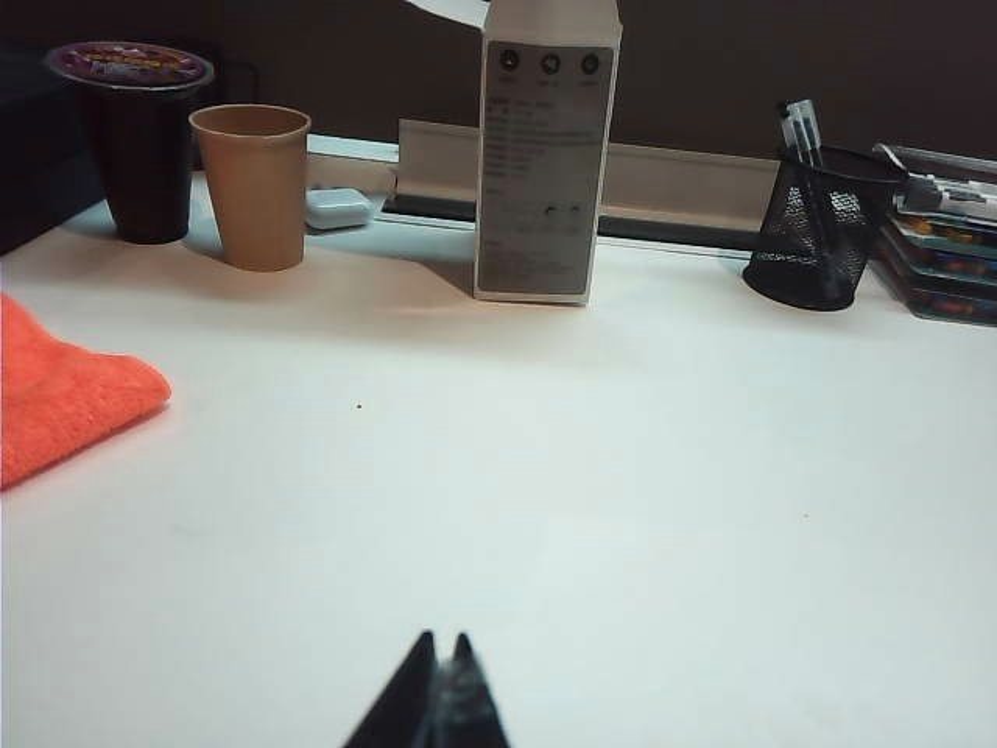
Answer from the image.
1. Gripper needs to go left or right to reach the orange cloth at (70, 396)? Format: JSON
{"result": "left"}
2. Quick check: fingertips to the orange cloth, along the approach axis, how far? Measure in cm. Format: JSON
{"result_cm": 20.7}
